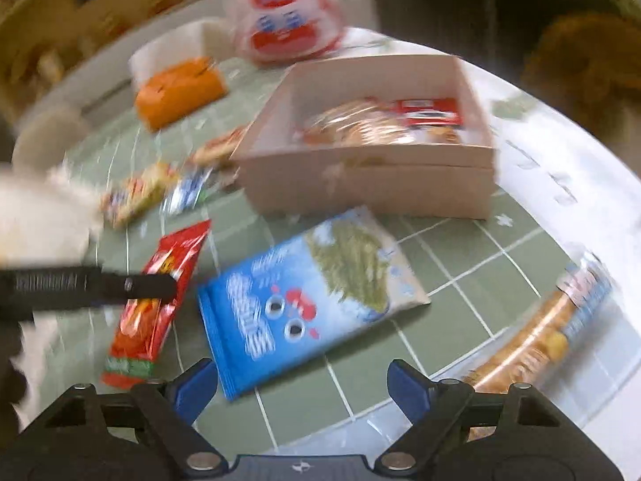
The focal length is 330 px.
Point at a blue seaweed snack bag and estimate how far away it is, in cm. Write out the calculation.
Position in the image: (306, 296)
Opposite edges: (209, 345), (401, 249)
Size in the image = sqrt((401 - 209)^2 + (345 - 249)^2) = 215 px
Real size: about 15.2 cm
Distance = focal length * real size / size in the image = 330 * 15.2 / 215 = 23.3 cm
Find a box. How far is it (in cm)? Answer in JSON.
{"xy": [367, 181], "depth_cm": 23.3}
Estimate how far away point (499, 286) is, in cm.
19.7
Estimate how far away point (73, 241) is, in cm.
35.4
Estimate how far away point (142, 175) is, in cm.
36.3
